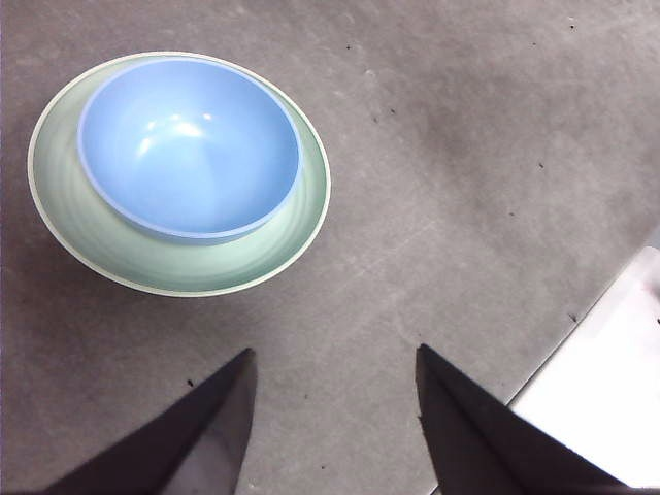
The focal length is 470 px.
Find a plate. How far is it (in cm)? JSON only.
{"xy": [165, 262], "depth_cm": 30.9}
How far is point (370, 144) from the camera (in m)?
0.418
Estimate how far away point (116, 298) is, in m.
0.302
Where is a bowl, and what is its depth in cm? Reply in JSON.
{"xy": [189, 145], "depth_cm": 35.4}
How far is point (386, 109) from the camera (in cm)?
44.1
